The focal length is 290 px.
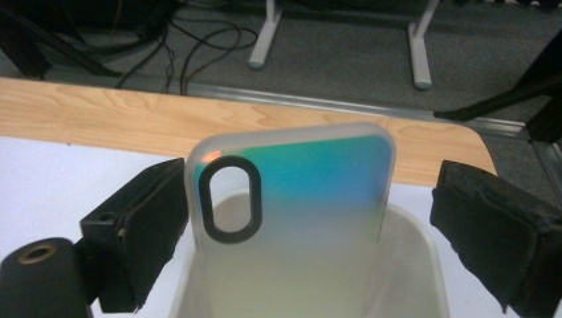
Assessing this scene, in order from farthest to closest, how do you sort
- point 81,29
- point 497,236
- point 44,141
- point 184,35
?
point 184,35 > point 81,29 > point 44,141 > point 497,236

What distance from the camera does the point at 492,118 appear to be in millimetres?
1172

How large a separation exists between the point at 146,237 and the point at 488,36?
1965 millimetres

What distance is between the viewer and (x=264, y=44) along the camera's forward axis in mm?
1380

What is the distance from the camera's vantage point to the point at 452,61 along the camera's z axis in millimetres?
1389

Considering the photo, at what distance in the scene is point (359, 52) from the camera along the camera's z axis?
4.642 feet

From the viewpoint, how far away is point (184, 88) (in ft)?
4.079

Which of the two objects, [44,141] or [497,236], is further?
[44,141]

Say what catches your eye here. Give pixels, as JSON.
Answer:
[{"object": "iridescent case", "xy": [298, 219]}]

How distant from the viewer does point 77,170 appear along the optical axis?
24.6 cm

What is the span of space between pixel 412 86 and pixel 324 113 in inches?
44.75

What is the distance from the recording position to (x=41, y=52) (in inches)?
49.07

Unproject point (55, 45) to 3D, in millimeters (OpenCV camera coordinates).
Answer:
(-912, -461, 1158)

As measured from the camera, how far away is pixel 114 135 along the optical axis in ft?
0.967

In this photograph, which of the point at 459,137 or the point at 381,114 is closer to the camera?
the point at 459,137

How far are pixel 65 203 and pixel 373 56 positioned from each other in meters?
1.432

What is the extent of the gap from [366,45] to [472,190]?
5.037 ft

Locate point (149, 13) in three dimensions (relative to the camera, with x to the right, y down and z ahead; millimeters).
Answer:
(-619, -690, 1354)
